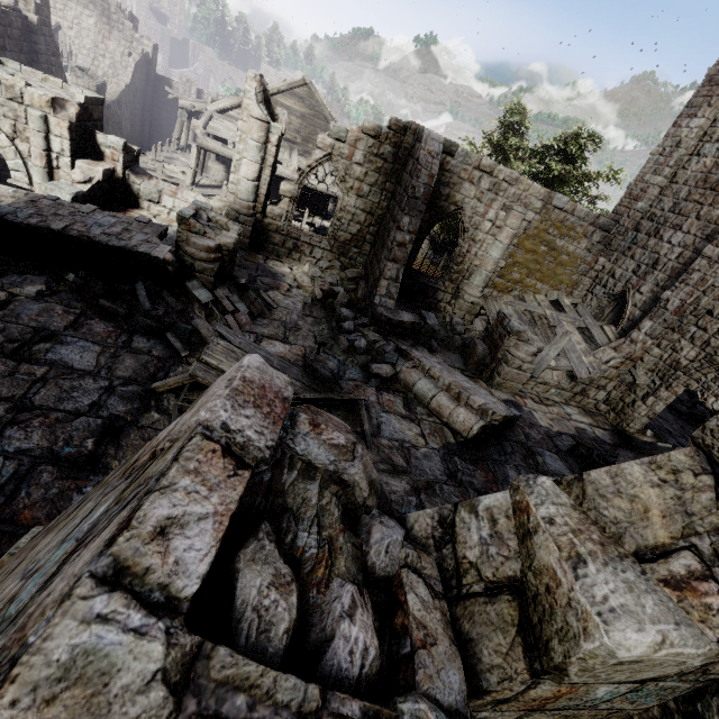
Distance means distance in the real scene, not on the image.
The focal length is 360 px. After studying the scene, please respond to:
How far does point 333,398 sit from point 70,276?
6710 mm

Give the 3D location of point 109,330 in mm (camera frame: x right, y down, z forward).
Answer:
(-5258, -603, 7562)

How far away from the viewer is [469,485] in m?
7.83

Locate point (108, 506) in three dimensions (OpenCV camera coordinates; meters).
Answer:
(-0.84, 0.49, 1.20)

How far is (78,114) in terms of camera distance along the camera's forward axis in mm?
11086

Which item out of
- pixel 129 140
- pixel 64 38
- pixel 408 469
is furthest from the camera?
pixel 64 38

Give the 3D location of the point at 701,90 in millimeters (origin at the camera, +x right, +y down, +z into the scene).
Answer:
(12564, -9882, 13203)

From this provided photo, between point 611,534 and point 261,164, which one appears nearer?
point 611,534

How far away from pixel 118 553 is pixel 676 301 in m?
15.9

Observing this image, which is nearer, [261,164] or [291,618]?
[291,618]

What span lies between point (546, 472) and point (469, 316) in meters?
8.05

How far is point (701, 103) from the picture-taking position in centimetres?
1309

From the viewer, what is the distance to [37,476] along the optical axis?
15.8 feet

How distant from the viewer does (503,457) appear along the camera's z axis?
29.9ft

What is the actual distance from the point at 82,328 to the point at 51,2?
3548 centimetres

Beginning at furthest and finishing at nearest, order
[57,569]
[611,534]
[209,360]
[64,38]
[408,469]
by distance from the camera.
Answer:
[64,38], [408,469], [209,360], [611,534], [57,569]

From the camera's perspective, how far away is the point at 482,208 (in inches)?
560

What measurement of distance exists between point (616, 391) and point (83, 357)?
16.1 metres

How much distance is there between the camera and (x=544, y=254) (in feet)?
50.9

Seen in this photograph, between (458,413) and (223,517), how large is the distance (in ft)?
27.7

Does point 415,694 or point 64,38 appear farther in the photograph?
point 64,38

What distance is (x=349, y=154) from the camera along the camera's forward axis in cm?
1280

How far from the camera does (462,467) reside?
8.23 m
